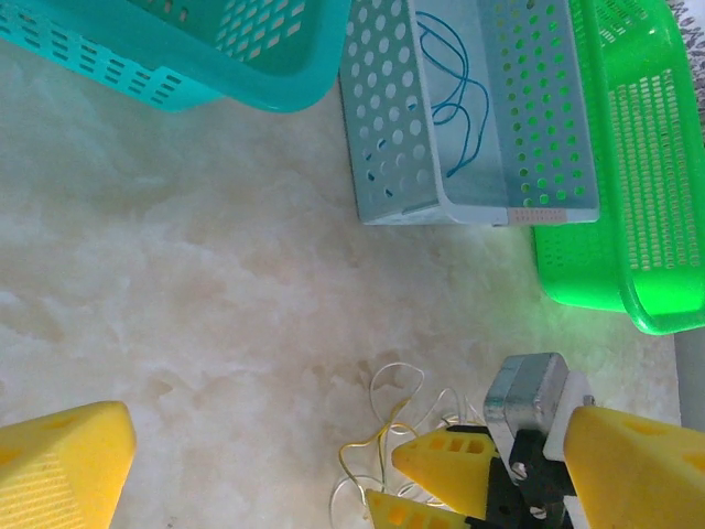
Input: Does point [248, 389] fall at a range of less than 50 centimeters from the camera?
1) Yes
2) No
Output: 1
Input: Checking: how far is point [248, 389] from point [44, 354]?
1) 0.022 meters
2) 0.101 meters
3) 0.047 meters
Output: 2
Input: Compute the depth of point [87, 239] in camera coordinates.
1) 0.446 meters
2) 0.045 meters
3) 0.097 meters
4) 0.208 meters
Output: 4
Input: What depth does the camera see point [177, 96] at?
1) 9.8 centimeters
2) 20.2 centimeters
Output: 2
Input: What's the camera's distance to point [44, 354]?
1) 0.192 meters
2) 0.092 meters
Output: 1
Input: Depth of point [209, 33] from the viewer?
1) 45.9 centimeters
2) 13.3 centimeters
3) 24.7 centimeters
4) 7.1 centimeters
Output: 3
